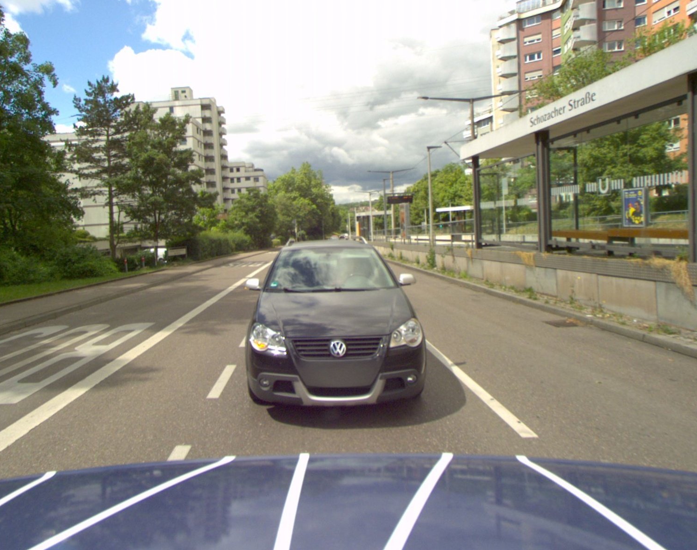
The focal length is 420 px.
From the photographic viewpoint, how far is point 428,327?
25.2 feet

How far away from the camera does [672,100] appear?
6.47 metres

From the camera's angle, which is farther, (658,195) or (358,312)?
(658,195)

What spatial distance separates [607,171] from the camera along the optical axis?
112ft

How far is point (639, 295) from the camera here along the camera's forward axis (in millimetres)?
6789

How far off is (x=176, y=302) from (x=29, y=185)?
15211 mm

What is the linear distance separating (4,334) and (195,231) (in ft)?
66.3

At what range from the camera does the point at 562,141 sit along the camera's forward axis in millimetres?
9766

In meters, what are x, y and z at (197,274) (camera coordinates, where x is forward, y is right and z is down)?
(19.92, -7.44, -0.04)

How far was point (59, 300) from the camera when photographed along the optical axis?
11.2 meters

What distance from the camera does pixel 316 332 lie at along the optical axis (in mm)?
3753

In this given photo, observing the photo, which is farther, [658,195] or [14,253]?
[14,253]

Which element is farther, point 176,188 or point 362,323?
point 176,188

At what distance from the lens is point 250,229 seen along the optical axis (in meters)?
48.1

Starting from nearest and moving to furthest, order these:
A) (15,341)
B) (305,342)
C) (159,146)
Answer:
1. (305,342)
2. (15,341)
3. (159,146)

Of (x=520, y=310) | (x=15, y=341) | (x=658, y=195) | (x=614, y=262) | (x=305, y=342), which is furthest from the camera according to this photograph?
(x=520, y=310)

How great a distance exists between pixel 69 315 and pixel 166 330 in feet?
10.5

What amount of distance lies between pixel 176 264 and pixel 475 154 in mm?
19075

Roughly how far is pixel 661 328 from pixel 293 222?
6737 cm

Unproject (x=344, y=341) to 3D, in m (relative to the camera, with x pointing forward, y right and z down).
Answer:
(3.57, -0.06, 0.54)

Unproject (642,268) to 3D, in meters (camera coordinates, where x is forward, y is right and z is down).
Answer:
(7.27, 4.60, -0.14)

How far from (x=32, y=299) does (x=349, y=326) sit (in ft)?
36.9

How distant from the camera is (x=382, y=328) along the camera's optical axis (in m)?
3.76
